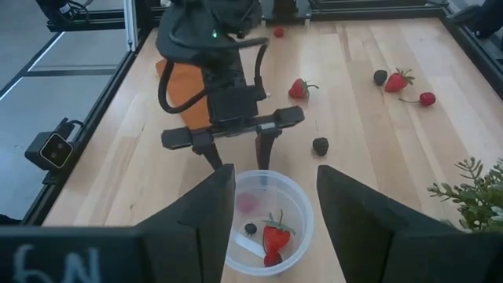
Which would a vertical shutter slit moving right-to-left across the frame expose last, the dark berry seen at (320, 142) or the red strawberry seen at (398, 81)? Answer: the dark berry
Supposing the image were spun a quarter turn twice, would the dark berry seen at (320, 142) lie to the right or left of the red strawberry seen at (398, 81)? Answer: right
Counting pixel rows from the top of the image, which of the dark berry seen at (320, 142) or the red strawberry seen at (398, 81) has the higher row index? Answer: the dark berry
